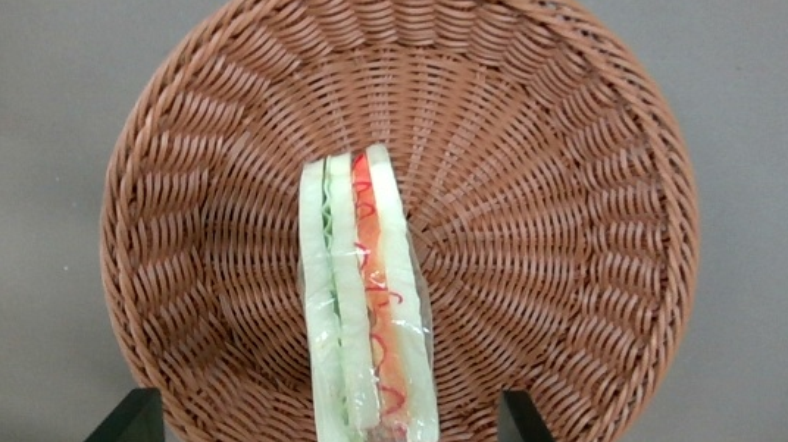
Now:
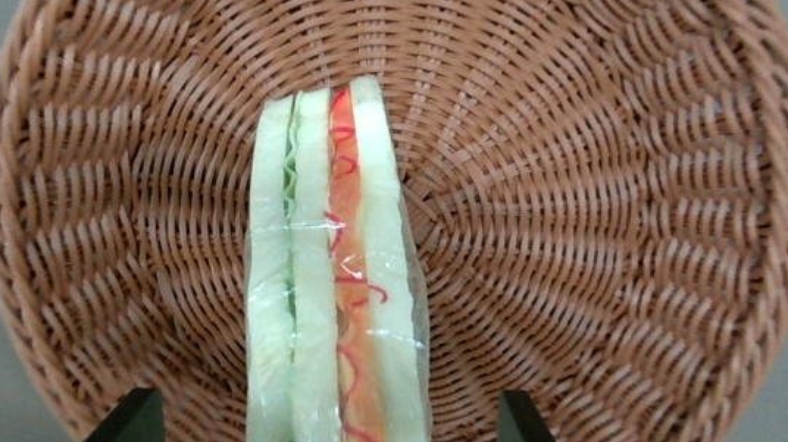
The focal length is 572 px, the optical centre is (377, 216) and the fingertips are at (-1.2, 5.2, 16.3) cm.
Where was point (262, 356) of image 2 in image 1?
[320, 342]
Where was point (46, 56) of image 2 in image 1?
[151, 140]
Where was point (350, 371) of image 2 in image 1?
[380, 350]
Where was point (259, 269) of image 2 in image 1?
[312, 284]
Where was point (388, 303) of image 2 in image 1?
[403, 303]
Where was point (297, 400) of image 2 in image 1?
[347, 367]
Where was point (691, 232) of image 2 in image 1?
[621, 247]
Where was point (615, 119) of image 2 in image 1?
[560, 166]
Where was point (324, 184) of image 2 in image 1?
[352, 223]
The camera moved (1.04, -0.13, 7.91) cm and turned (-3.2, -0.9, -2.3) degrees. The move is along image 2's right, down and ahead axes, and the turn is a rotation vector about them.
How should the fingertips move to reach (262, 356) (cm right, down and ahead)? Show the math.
In image 1: (320, 342)
Lens distortion: small
Corrected for the turn = (320, 342) rotated by (3.2, 0.9, 2.3) degrees = (325, 307)
Disparity in x = 325 - 262 = 63 px
Pixels from centre = 325 - 377 = -52 px
Depth = (focal length * move right - pixels from centre * move ahead) / disparity = (572 * 1.04 - (-52) * 7.91) / 63 = (594.88 - (-411.32)) / 63 = 1006.2 / 63 = 16.0 cm
Right of the camera = (x - centre x) * depth / focal length = (262 - 377) * 16.0 / 572 = -3.2 cm
Down from the camera = (y - centre y) * depth / focal length = (356 - 216) * 16.0 / 572 = 3.9 cm
From the fingertips = (right, down, depth) - fingertips = (-3.2, 3.9, 16.0) - (-1.2, 5.2, 16.3) = (-2.0, -1.3, -0.3) cm
Between the fingers? maybe
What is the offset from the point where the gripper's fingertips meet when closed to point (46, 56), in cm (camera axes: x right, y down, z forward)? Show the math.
In image 1: (151, 140)
Lens distortion: small
Corrected for the turn = (151, 140) rotated by (3.2, 0.9, 2.3) degrees = (163, 99)
Disparity in x = 163 - 46 = 117 px
Pixels from centre = 163 - 377 = -214 px
Depth = (focal length * move right - pixels from centre * move ahead) / disparity = (572 * 1.04 - (-214) * 7.91) / 117 = (594.88 - (-1692.74)) / 117 = 2287.62 / 117 = 19.6 cm
Right of the camera = (x - centre x) * depth / focal length = (46 - 377) * 19.6 / 572 = -11.3 cm
Down from the camera = (y - centre y) * depth / focal length = (56 - 216) * 19.6 / 572 = -5.5 cm
From the fingertips = (right, down, depth) - fingertips = (-11.3, -5.5, 19.6) - (-1.2, 5.2, 16.3) = (-10.1, -10.7, 3.3) cm
Between the fingers? no
